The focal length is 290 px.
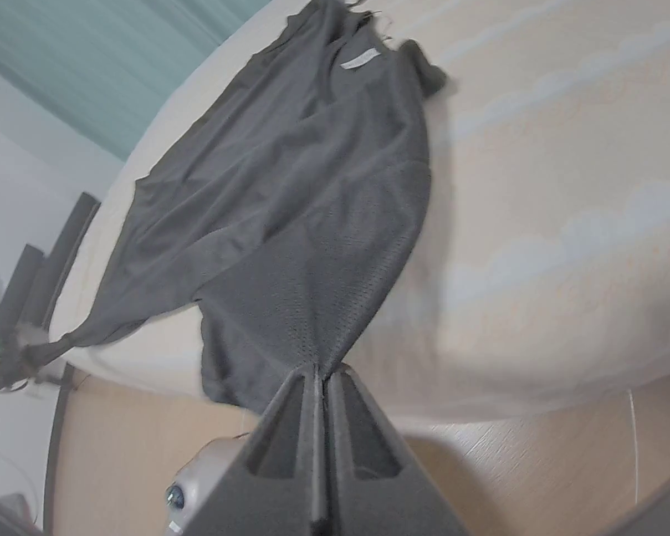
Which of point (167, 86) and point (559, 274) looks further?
point (167, 86)

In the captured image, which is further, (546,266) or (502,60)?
(502,60)

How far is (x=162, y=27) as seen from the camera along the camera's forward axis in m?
1.13

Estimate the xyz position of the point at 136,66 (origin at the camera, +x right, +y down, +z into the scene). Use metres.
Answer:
(-1.309, -1.276, 1.328)

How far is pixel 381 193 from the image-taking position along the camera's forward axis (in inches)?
5.28

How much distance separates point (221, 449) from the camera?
39.3cm

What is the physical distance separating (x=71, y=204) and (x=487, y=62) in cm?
288.2

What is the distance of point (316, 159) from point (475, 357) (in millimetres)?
142

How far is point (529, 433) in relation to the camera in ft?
1.21

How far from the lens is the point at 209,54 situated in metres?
1.34

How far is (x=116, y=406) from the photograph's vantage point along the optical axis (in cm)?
119.4

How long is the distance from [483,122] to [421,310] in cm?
9.8

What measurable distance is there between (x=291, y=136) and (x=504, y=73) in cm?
15.1

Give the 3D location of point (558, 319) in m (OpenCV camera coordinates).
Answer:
(0.081, 0.021, 0.091)

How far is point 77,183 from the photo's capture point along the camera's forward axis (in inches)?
71.89

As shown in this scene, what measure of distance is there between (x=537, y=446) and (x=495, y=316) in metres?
0.43

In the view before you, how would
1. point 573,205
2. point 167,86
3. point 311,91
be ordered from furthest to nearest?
1. point 167,86
2. point 311,91
3. point 573,205

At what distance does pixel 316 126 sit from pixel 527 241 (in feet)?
0.51

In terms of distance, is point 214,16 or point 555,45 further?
point 214,16

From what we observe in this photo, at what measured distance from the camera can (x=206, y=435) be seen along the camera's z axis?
29.81 inches

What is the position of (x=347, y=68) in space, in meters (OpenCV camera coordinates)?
(0.014, -0.177, 0.219)

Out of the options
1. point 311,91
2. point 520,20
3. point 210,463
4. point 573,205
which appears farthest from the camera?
point 210,463

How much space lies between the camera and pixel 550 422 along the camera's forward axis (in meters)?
0.36
